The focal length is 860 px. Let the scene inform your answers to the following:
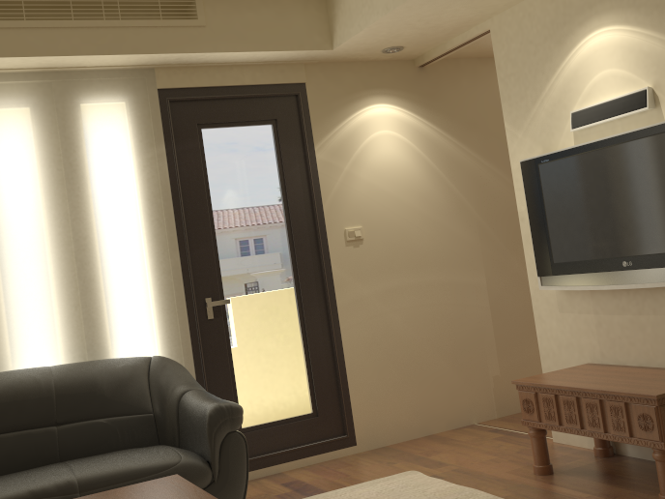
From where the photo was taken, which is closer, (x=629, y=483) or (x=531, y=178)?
(x=629, y=483)

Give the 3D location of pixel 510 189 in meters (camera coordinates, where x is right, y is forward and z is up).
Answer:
(1.32, 6.35, 0.45)

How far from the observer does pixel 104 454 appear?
428 cm

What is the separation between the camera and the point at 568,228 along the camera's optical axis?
4.68 meters

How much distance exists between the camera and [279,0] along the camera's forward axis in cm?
533

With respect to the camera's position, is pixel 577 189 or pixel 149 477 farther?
pixel 577 189

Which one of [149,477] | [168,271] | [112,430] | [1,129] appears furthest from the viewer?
[168,271]

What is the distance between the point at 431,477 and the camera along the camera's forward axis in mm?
4792

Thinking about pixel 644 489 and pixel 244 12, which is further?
pixel 244 12

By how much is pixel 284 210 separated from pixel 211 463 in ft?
6.38

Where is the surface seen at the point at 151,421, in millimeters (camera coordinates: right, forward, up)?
(-975, 4629, -922)

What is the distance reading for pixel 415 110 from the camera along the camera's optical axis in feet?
19.8

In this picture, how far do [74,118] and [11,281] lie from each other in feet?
3.34

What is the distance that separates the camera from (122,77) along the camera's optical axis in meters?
5.14

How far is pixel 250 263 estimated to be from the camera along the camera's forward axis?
18.0 feet

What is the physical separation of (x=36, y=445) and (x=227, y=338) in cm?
138

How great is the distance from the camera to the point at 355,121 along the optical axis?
583 centimetres

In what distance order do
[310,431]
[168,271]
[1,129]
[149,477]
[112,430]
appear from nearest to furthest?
1. [149,477]
2. [112,430]
3. [1,129]
4. [168,271]
5. [310,431]

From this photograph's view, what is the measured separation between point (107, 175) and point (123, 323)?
0.88m

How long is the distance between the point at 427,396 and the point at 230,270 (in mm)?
1637

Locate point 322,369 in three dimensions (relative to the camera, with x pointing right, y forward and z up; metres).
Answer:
(-0.07, 5.61, -0.78)

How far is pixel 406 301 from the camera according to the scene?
232 inches

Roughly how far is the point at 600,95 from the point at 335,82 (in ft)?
6.29
